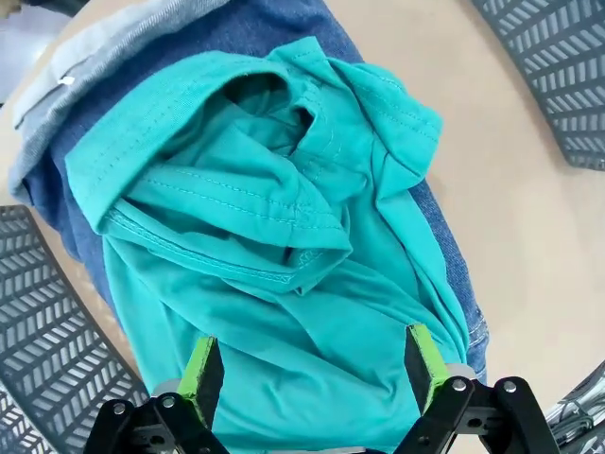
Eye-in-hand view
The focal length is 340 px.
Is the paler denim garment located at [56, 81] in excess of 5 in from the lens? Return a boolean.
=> True
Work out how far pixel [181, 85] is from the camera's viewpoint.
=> 10.8 cm
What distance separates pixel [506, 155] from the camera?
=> 22.3 cm
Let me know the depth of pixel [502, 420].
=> 7.9 cm
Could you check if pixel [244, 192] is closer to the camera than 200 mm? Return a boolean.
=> True
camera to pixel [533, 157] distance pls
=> 22.1 cm
